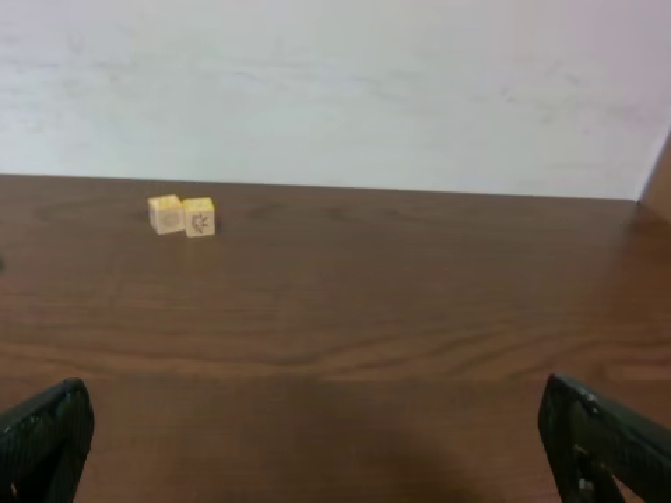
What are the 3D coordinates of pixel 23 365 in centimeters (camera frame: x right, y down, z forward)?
(-21.7, 7.9, 30.0)

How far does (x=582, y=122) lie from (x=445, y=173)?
18.4 cm

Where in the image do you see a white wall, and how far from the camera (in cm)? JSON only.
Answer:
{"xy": [281, 84], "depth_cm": 53.5}

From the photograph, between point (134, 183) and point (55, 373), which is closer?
point (55, 373)

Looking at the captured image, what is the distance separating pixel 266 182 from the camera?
0.596 meters

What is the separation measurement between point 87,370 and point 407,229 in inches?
13.92

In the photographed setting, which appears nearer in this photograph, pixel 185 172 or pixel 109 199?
pixel 109 199

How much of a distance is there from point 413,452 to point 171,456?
14.3 cm

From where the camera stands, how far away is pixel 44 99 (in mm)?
510

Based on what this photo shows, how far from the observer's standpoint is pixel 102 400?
0.931 ft

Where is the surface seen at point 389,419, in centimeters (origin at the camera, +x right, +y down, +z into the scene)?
(3.4, 10.8, 29.4)

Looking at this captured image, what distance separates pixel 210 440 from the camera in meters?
0.269

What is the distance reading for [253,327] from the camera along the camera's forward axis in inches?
13.99

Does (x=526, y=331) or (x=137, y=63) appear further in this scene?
(x=137, y=63)

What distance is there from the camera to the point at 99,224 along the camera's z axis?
0.466 m

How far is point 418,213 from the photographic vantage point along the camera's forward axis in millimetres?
565

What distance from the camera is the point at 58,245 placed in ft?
1.394

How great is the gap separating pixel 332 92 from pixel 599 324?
0.373 metres
